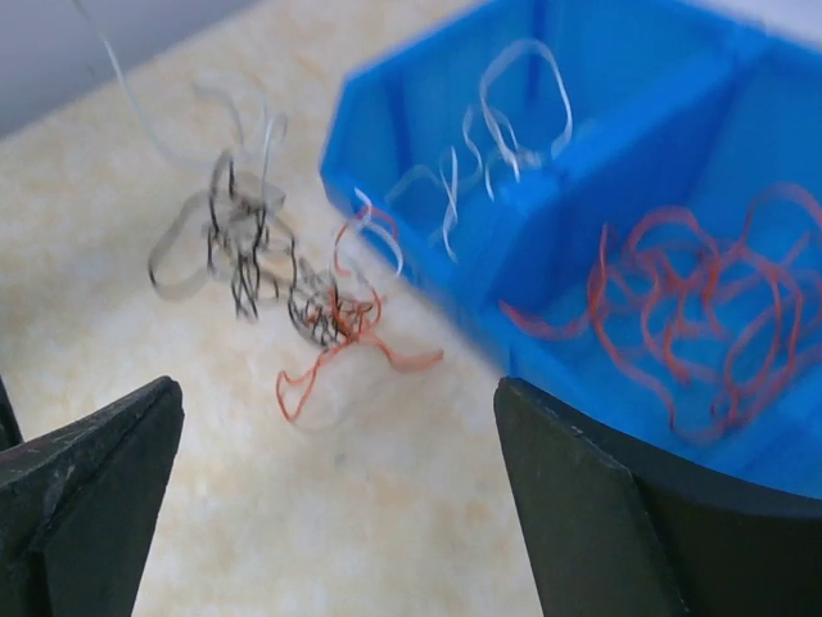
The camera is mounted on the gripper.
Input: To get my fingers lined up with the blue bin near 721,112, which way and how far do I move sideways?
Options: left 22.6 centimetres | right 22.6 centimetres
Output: right 22.6 centimetres
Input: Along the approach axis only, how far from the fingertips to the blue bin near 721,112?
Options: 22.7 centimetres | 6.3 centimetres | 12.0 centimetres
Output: 22.7 centimetres
